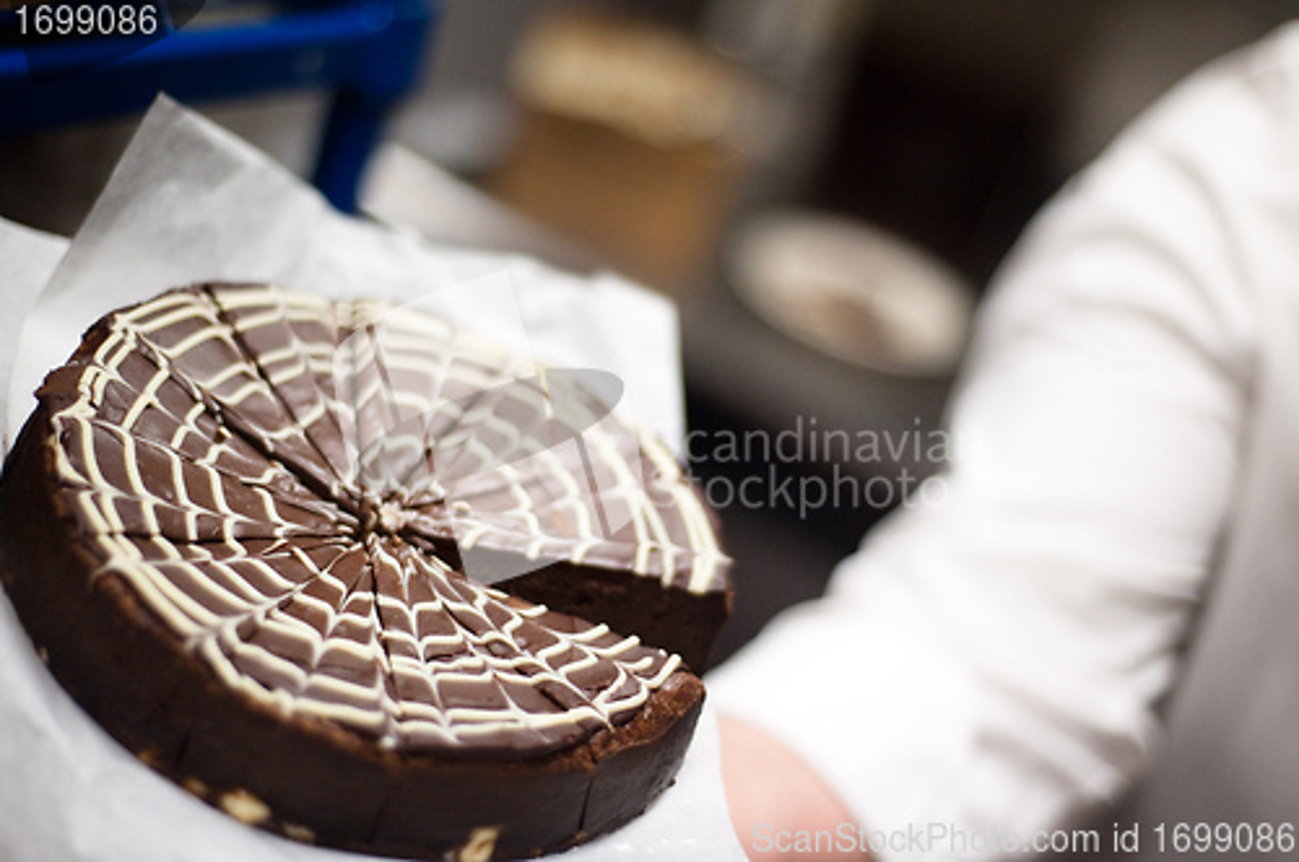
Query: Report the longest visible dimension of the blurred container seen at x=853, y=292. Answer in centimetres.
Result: 20.5 cm
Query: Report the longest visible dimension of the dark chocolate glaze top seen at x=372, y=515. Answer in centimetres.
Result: 24.9 cm
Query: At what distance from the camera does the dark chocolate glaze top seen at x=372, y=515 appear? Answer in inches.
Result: 25.6 in
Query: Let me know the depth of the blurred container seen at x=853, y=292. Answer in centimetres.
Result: 148.3 cm
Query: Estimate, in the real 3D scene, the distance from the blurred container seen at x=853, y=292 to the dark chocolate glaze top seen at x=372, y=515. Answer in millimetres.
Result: 887 mm
